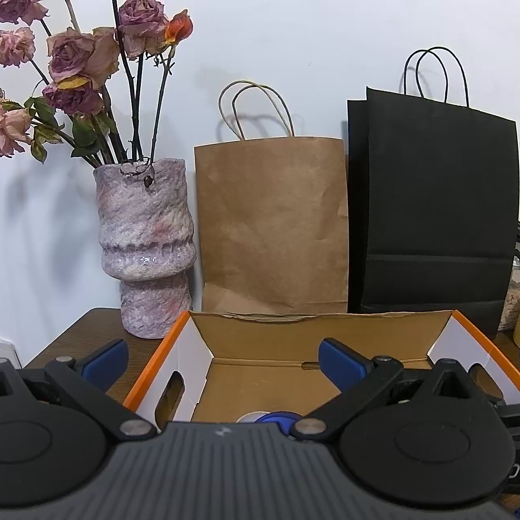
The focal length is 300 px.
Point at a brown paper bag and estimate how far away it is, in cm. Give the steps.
Position in the image: (271, 199)
Edge pixels: (197, 201), (346, 194)
Apparent size = sqrt((346 - 197)**2 + (201 - 194)**2) = 149 px
Actual size ~ 20.2 cm
Distance from the camera = focal length * actual size / apparent size = 300 * 20.2 / 149 = 40.7 cm
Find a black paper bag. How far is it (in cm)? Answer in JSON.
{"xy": [433, 170], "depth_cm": 28.0}
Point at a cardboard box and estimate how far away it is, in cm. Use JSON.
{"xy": [218, 367], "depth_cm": 33.5}
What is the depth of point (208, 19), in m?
0.351
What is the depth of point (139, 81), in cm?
26.7
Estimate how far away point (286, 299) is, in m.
0.388
